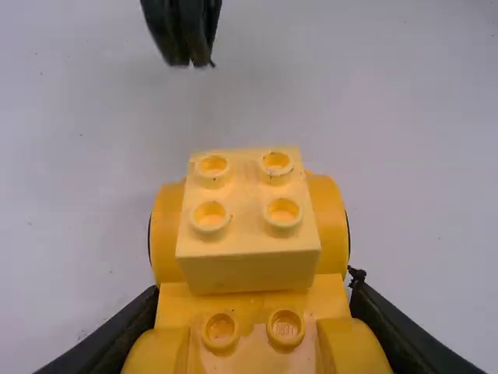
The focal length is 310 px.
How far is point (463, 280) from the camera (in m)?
0.105
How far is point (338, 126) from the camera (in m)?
0.151
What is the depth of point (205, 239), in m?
0.067
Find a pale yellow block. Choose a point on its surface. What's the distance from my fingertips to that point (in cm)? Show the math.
Where the fingertips would meet: pixel (257, 300), depth ≈ 9.5 cm
Pale yellow block: pixel (247, 269), depth ≈ 6.9 cm
Ahead = object depth - fingertip depth = 6.9 - 9.5 = -2.6 cm
Right of the fingertips ≈ -0.2 cm
Down from the fingertips ≈ -1.7 cm
Distance = sqrt(ahead^2 + right^2 + down^2) = sqrt((-2.6)^2 + (-0.2)^2 + (-1.7)^2) = 3.1 cm
